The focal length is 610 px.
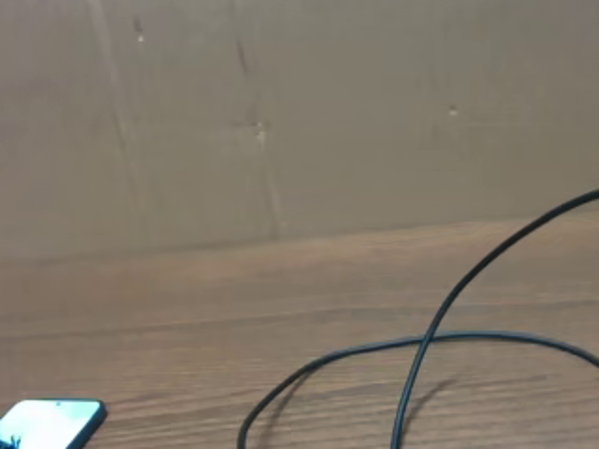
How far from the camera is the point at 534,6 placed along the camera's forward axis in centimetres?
52.8

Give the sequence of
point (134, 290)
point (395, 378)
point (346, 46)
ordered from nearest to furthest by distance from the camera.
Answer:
1. point (395, 378)
2. point (346, 46)
3. point (134, 290)

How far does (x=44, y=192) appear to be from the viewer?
2.275ft

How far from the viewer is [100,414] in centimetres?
42.9

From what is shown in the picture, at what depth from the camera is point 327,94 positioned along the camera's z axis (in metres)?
0.59

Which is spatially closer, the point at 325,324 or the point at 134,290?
the point at 325,324

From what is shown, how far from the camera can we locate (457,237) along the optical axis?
591 mm

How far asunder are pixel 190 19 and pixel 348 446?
16.60 inches

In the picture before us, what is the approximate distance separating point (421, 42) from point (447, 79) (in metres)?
0.04

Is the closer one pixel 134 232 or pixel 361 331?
pixel 361 331

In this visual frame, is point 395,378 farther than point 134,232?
No

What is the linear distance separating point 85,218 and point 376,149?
334mm

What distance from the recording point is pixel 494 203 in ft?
1.96

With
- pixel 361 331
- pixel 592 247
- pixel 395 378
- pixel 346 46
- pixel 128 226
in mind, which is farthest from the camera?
pixel 128 226

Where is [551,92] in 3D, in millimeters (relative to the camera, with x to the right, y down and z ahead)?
(232, -121, 550)

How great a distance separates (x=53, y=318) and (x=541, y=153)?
1.617 feet

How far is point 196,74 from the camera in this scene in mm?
610

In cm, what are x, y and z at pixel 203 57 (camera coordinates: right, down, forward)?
(-9.0, -16.0, 60.4)

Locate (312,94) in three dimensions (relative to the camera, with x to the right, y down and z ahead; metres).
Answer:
(0.014, -0.124, 0.596)

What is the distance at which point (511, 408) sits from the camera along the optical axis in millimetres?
358

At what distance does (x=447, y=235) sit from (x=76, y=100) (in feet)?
1.32

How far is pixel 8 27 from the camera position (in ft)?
2.07

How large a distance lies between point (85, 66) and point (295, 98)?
0.701 feet
